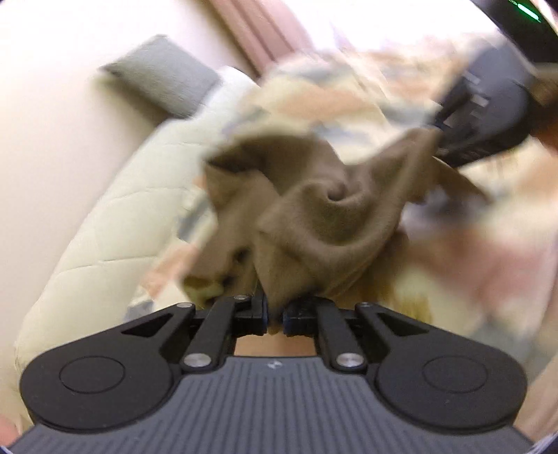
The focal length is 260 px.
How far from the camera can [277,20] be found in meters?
1.301

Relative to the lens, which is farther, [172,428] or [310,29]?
[310,29]

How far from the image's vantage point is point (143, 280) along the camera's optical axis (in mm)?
445

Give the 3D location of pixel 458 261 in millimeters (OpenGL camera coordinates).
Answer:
(202, -40, -234)

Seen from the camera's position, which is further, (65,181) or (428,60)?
(428,60)

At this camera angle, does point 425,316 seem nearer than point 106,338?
No

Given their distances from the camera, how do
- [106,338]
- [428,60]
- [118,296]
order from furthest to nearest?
[428,60] > [118,296] > [106,338]

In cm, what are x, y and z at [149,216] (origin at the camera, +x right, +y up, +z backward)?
(-28.6, 1.9, -55.4)

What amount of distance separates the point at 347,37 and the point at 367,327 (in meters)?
1.816

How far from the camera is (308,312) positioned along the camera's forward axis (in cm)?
9.8

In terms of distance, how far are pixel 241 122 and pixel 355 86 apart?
0.286 m

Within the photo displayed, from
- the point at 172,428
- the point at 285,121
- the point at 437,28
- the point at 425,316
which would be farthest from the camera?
the point at 437,28

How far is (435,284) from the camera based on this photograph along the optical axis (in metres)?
0.216

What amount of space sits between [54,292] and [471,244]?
70.3cm

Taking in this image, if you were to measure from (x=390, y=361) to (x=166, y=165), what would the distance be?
2.336ft

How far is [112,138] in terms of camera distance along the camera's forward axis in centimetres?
68.5

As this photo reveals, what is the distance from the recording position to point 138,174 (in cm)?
61.9

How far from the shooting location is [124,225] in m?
0.517

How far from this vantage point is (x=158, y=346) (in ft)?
0.206

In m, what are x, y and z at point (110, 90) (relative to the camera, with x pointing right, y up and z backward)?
(-0.564, 0.458, -0.681)

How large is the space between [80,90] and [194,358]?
91.8 cm

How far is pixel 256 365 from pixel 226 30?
6.345 ft

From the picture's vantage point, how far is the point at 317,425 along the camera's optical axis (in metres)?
0.040
